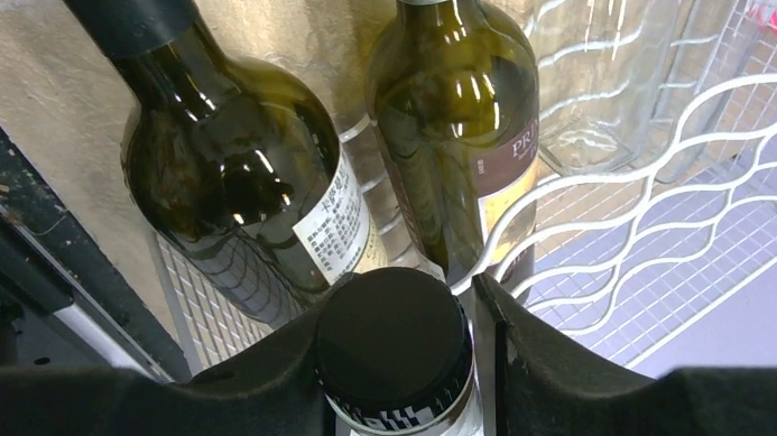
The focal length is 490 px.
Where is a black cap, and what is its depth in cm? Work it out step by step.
Position in the image: (394, 343)
Edge pixels: (393, 268), (393, 430)
Size in the image = 430 - 268 = 162 px
Actual size ≈ 3.3 cm
Distance = focal length × actual size / size in the image = 490 × 3.3 / 162 = 10.0 cm
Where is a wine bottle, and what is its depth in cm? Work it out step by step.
Position in the image: (239, 173)
Edge pixels: (123, 152), (293, 78)
Size in the image = √((293 - 123)² + (152 - 78)²) = 185 px
Actual size ≈ 5.9 cm
Distance = focal length × actual size / size in the image = 490 × 5.9 / 185 = 15.6 cm
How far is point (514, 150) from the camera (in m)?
0.203
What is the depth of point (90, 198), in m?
0.204
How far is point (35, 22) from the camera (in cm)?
15.3
